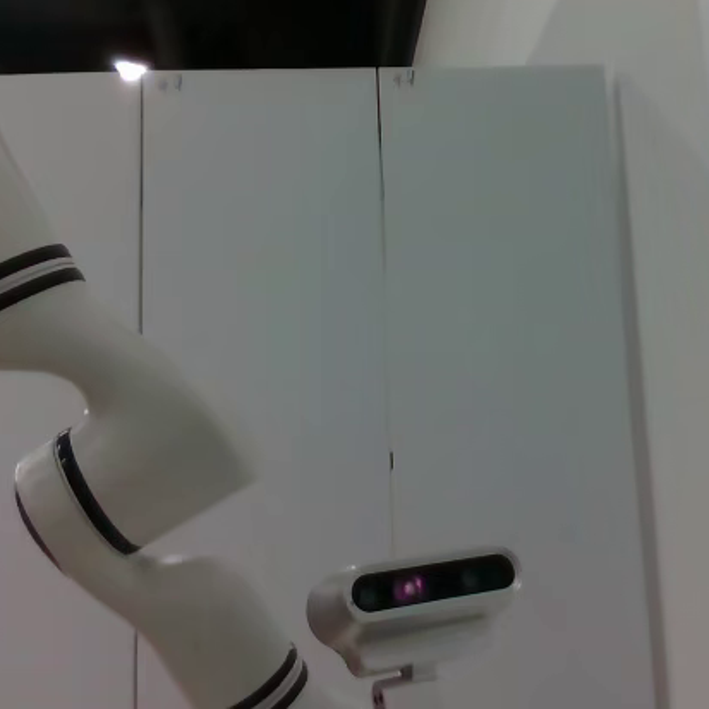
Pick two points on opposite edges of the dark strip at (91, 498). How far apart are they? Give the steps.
Actual size ≈ 6.8 cm
Edge pixels: (56, 438), (126, 555)
Size in the image = √((126 − 56)² + (555 − 438)²) = 136 px
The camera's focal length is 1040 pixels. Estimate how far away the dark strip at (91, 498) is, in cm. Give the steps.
Distance from the camera = focal length × actual size ÷ size in the image = 1040 × 6.8 ÷ 136 = 52.0 cm
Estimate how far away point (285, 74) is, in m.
1.326
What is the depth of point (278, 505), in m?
1.240
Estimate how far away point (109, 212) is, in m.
1.268
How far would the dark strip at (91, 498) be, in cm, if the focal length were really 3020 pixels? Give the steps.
Distance from the camera = focal length × actual size ÷ size in the image = 3020 × 6.8 ÷ 136 = 151.0 cm
